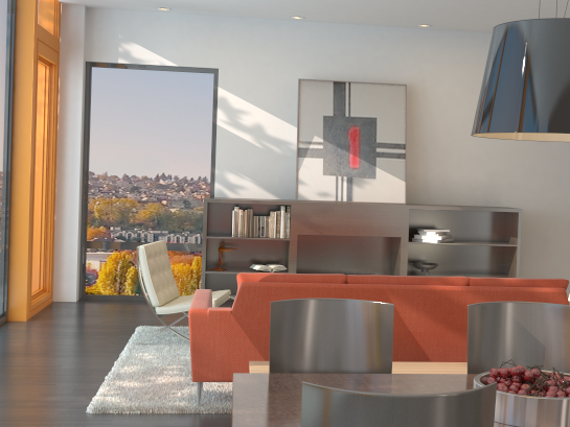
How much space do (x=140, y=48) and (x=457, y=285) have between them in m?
5.71

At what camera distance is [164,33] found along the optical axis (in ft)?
33.5

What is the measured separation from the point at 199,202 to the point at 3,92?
2.62m

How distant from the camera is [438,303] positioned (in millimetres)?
5587

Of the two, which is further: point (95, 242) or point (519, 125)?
point (95, 242)

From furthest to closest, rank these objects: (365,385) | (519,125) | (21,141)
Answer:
(21,141)
(365,385)
(519,125)

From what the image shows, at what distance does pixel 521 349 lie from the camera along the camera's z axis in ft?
12.1

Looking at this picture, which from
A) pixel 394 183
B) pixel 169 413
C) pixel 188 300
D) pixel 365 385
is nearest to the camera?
pixel 365 385

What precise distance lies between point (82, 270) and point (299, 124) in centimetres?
284

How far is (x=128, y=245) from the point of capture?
10.3 m

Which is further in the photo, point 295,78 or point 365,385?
point 295,78

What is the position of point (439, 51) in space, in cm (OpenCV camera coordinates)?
(175, -184, 1038)

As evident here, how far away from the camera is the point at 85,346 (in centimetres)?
769

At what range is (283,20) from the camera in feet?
33.7

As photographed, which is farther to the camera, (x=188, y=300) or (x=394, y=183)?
(x=394, y=183)

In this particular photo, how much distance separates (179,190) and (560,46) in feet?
26.1

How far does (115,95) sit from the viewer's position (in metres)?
10.3

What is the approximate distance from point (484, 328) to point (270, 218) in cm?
625

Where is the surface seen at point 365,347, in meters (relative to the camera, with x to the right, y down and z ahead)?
(0.31, 0.52, 3.61)

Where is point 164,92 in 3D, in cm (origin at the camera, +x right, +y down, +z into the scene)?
(-130, -133, 1032)

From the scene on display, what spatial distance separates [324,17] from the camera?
32.6ft

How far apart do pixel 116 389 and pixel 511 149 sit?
6029 millimetres

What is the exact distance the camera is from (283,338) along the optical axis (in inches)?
141
